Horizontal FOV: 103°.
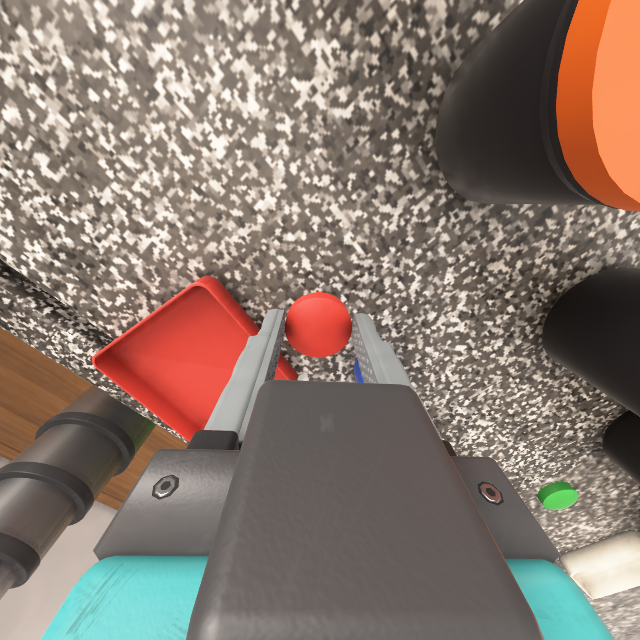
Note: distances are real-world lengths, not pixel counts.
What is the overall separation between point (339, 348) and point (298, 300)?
4.2 cm

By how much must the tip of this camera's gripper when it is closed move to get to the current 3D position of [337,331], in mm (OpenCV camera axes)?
(12, 6, -6)

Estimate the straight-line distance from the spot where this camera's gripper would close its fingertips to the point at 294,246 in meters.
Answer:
0.071

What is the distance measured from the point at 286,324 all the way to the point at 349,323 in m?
0.041

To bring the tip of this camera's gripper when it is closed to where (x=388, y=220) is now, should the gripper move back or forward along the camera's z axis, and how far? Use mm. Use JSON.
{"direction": "forward", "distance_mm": 25}

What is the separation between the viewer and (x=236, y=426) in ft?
0.253

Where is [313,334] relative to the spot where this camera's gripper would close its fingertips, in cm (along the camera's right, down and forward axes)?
(-0.3, 0.7, -0.7)

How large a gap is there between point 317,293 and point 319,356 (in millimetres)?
43

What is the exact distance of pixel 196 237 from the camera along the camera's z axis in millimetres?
197

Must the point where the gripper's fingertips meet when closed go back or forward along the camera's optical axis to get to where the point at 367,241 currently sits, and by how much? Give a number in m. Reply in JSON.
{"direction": "forward", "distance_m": 0.032}

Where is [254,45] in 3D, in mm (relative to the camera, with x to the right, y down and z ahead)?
(-39, -164, 152)

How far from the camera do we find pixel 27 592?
47.35 inches

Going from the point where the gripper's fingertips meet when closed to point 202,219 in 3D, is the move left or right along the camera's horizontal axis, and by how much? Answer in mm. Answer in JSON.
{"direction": "left", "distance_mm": 88}

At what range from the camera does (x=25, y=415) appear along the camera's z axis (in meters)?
1.279

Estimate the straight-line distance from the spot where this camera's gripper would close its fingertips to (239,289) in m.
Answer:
0.086

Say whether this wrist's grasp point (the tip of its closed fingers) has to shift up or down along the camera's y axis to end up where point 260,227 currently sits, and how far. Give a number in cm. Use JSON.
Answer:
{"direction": "up", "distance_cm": 7.3}

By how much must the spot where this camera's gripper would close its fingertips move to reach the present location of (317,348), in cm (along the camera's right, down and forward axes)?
(-0.1, 1.7, -0.1)

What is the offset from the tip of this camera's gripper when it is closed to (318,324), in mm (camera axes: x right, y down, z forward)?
(0, 1, -10)

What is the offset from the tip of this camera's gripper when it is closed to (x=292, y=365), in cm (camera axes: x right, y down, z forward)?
(-2.6, 4.3, 8.0)

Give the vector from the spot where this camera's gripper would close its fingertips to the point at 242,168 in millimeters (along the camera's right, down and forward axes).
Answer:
(-54, -108, 9)
